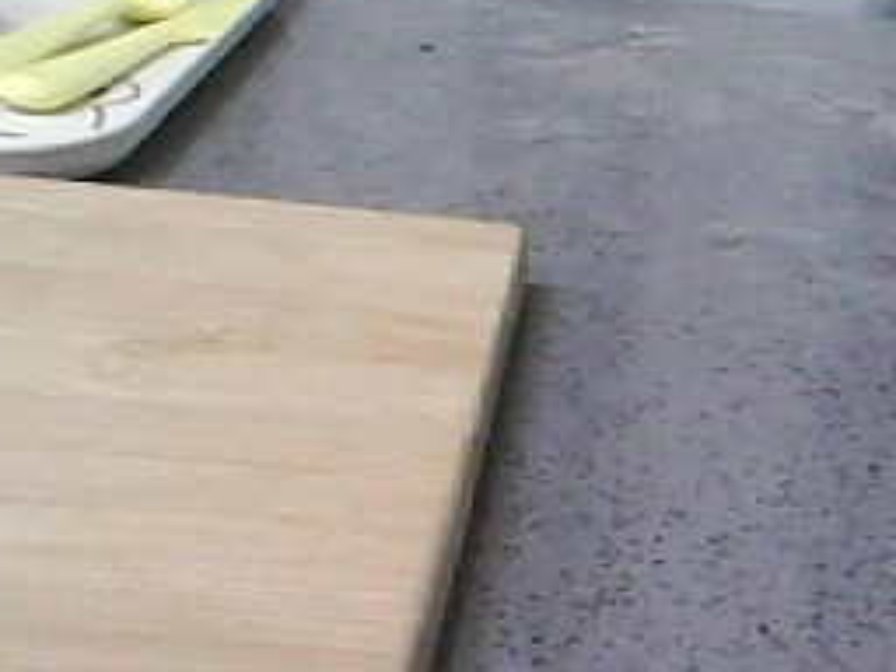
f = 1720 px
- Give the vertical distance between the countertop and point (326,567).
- Measured up from the countertop, point (326,567) is at 1.8 centimetres.
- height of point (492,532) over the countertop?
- Relative to the countertop, the height of point (492,532) is 0.0 centimetres.
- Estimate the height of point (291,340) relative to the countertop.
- Measured up from the countertop, point (291,340) is at 1.7 centimetres.
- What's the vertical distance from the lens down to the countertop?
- The camera is 16.4 centimetres above the countertop.
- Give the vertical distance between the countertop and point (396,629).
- Point (396,629) is 1.8 centimetres above the countertop.
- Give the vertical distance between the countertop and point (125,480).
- Relative to the countertop, the height of point (125,480) is 1.7 centimetres.
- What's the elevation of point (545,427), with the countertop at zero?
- Measured up from the countertop, point (545,427) is at 0.0 centimetres.
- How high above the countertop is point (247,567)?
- Point (247,567) is 1.7 centimetres above the countertop.
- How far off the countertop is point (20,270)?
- Relative to the countertop, the height of point (20,270) is 1.7 centimetres.
